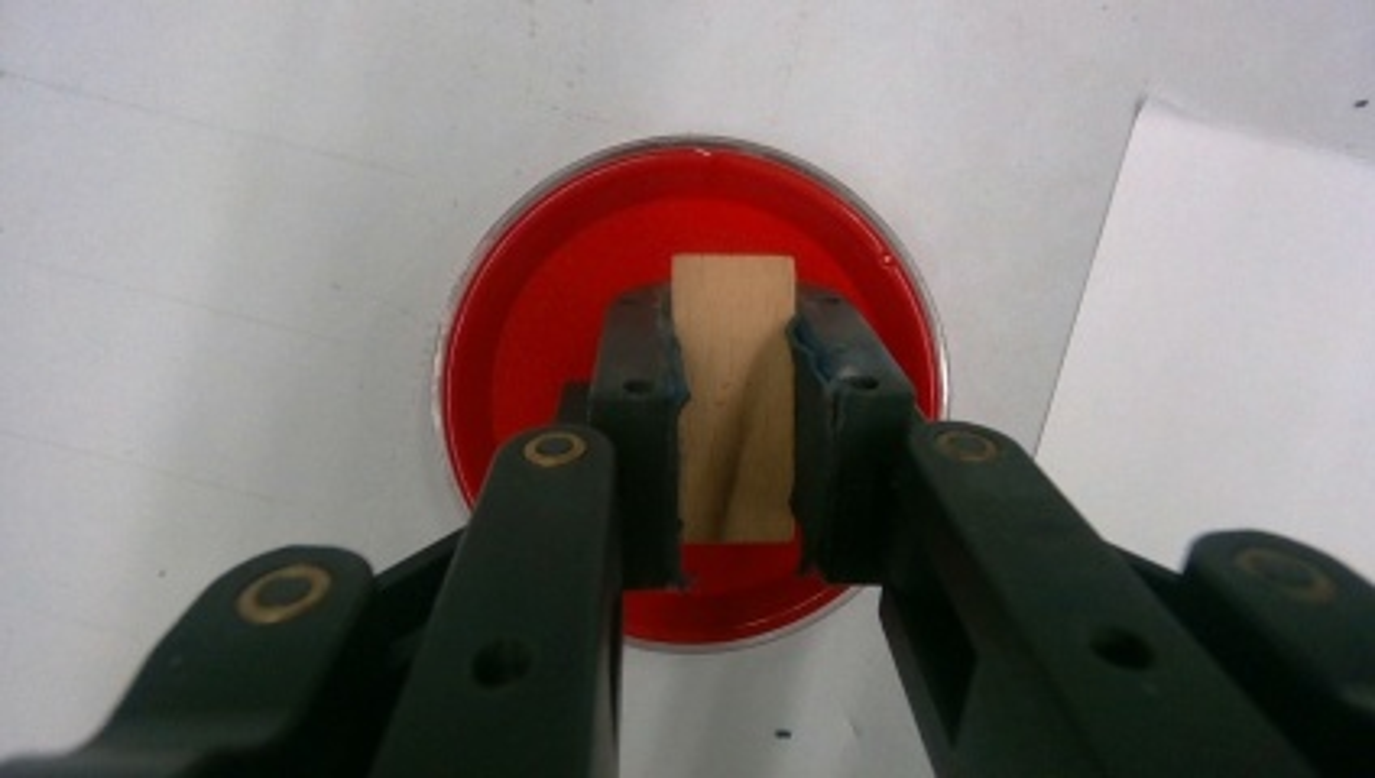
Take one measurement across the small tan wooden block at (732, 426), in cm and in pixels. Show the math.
Actual span ≈ 3.9 cm
Edges: (732, 257), (732, 539)
Apparent span = 539 − 257 = 282 px
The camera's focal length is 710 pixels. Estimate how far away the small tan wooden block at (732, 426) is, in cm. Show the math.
Distance from the camera = focal length × actual span ÷ apparent span = 710 × 3.9 ÷ 282 = 9.8 cm
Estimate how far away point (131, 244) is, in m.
0.120
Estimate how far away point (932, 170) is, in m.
0.118
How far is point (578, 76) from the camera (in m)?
0.118
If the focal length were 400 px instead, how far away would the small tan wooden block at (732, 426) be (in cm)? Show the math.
Distance from the camera = focal length × actual span ÷ apparent span = 400 × 3.9 ÷ 282 = 5.5 cm
